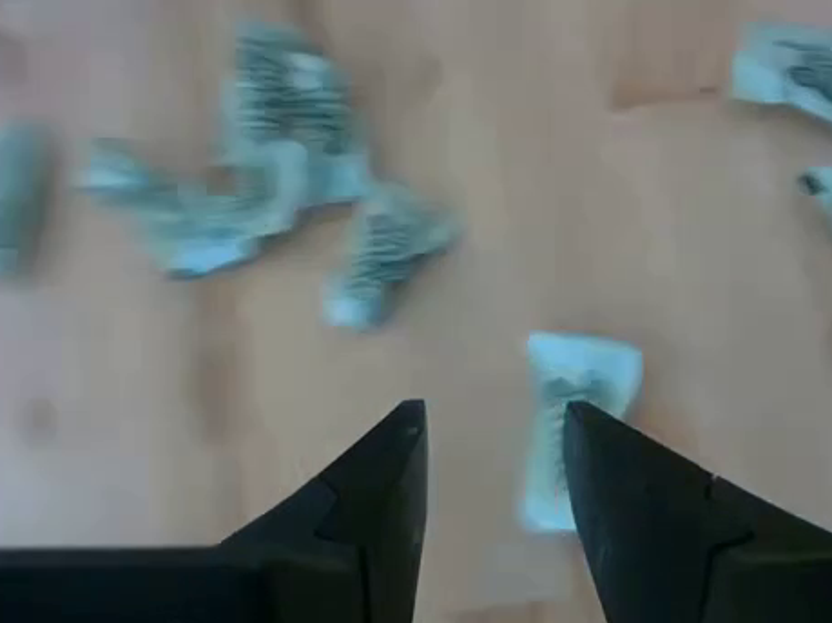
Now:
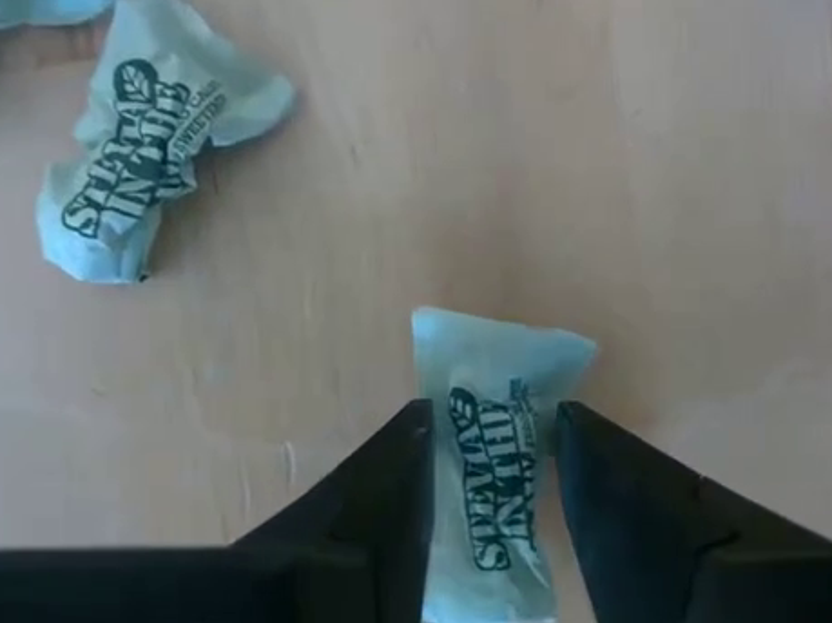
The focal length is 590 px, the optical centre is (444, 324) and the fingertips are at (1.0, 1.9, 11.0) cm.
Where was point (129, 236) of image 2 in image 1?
[375, 298]
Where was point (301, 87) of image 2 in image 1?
[463, 222]
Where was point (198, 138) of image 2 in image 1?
[412, 249]
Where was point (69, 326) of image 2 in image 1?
[336, 353]
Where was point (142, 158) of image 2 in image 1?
[384, 260]
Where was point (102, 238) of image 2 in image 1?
[363, 299]
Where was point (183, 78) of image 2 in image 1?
[405, 221]
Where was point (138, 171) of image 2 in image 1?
[382, 266]
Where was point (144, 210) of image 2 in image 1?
[382, 286]
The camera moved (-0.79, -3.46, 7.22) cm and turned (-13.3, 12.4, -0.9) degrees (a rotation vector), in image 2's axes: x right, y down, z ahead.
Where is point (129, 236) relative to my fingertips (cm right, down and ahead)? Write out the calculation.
Same point in image 1: (375, 298)
Lens distortion: small
Without the rotation = (375, 298) rotated by (13.3, -12.4, 0.9) degrees = (235, 149)
Shift in x = 235 - 129 = 106 px
Pixels from centre = 235 - 444 = -209 px
Depth = (focal length · move right - pixels from centre · move ahead) / shift = (590 · (-0.79) - (-209) · 7.22) / 106 = (-466.1 - (-1508.98)) / 106 = 1042.88 / 106 = 9.8 cm
Right of the camera = (x - centre x) · depth / focal length = (129 - 444) · 9.8 / 590 = -5.2 cm
Down from the camera = (y - centre y) · depth / focal length = (236 - 324) · 9.8 / 590 = -1.5 cm
From the fingertips = (right, down, depth) - fingertips = (-5.2, -1.5, 9.8) - (1.0, 1.9, 11.0) = (-6.2, -3.4, -1.2) cm
Between the fingers? no
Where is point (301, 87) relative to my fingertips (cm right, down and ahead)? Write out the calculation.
Same point in image 1: (463, 222)
Lens distortion: small
Without the rotation = (463, 222) rotated by (13.3, -12.4, 0.9) degrees = (333, 68)
Shift in x = 333 - 301 = 32 px
Pixels from centre = 333 - 444 = -111 px
Depth = (focal length · move right - pixels from centre · move ahead) / shift = (590 · (-0.79) - (-111) · 7.22) / 32 = (-466.1 - (-801.42)) / 32 = 335.32 / 32 = 10.5 cm
Right of the camera = (x - centre x) · depth / focal length = (301 - 444) · 10.5 / 590 = -2.5 cm
Down from the camera = (y - centre y) · depth / focal length = (87 - 324) · 10.5 / 590 = -4.2 cm
From the fingertips = (right, down, depth) - fingertips = (-2.5, -4.2, 10.5) - (1.0, 1.9, 11.0) = (-3.5, -6.1, -0.5) cm
Between the fingers? no
